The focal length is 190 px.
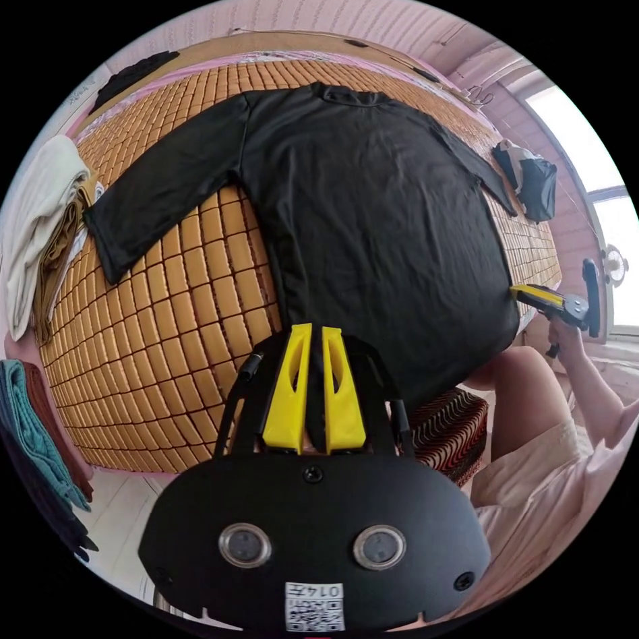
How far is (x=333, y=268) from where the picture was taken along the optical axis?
0.682 feet

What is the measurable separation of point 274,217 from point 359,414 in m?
0.202

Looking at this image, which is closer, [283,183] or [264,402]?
[264,402]

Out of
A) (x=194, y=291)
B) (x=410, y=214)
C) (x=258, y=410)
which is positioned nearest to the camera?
(x=258, y=410)

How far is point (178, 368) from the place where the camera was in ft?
0.561

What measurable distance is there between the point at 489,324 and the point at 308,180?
38.8 centimetres

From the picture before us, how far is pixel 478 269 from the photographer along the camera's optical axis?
0.267 metres

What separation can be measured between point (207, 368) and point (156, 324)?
8.0 cm

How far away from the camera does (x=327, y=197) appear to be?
20.7 centimetres

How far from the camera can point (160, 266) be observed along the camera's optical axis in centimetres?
16.6

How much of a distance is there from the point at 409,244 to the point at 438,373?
0.629 ft

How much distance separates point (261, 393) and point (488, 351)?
40.9cm

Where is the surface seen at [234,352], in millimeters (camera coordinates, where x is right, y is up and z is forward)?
(-90, -34, 187)

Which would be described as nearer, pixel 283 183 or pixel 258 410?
pixel 258 410

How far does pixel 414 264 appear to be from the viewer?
233 mm

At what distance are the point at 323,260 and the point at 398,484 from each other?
20.1 centimetres

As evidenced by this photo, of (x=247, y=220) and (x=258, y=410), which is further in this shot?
(x=247, y=220)

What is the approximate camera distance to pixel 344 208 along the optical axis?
212 mm

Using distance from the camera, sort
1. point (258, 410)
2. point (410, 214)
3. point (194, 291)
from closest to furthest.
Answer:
point (258, 410), point (194, 291), point (410, 214)

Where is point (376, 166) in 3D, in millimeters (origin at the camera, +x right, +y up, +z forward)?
(85, 231, 225)

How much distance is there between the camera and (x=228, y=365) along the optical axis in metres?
0.185

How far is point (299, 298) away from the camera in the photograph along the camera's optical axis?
0.650ft

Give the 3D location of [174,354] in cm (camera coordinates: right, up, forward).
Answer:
(-16.0, -3.7, 17.0)
